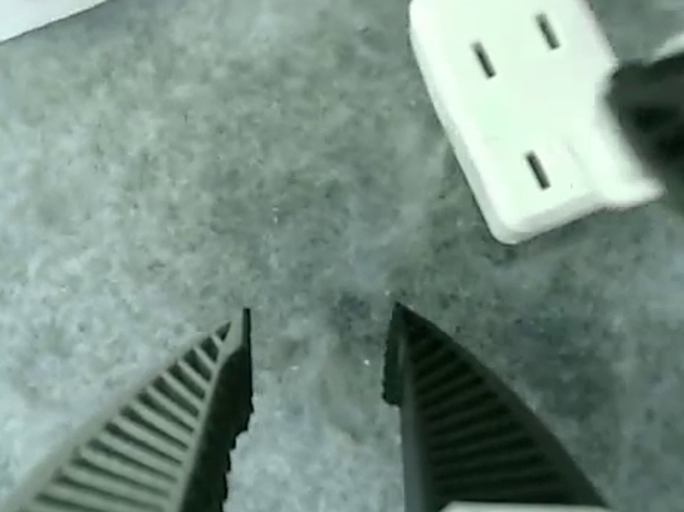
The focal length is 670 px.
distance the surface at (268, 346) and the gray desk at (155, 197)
4.2 cm
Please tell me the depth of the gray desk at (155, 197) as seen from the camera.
15.2 cm
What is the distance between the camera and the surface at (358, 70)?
14.5 cm
